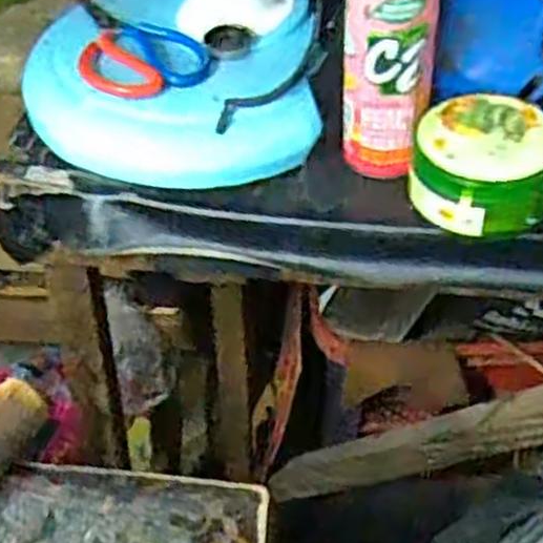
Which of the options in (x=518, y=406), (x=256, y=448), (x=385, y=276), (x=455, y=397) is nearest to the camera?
(x=385, y=276)

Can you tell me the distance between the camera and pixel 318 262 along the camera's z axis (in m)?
0.63

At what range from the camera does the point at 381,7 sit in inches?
21.02

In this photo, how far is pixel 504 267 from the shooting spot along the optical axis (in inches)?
23.85

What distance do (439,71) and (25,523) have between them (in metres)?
0.45

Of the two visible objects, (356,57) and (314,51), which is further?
(314,51)

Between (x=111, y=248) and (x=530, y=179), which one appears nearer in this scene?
(x=530, y=179)

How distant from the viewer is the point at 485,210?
0.57 m

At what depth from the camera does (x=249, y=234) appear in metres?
0.63

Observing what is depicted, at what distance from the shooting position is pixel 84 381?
0.81m

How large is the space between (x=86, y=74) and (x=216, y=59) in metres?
0.11

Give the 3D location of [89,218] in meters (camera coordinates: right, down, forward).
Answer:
(-0.144, -0.042, 0.645)

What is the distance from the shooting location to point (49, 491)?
357 millimetres

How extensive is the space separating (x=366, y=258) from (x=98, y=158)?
0.718 feet

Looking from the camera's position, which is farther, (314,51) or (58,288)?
(58,288)

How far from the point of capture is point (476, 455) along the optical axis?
0.92m

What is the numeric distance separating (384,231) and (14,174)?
0.29 metres

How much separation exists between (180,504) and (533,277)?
349 millimetres

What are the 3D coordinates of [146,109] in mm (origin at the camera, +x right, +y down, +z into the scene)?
(-96, -124, 624)

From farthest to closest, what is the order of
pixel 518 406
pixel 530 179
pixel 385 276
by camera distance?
pixel 518 406 → pixel 385 276 → pixel 530 179

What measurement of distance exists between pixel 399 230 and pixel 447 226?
3.9 centimetres

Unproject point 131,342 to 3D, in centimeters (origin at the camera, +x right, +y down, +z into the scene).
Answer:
(-18.1, 9.2, 105.8)

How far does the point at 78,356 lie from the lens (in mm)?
791
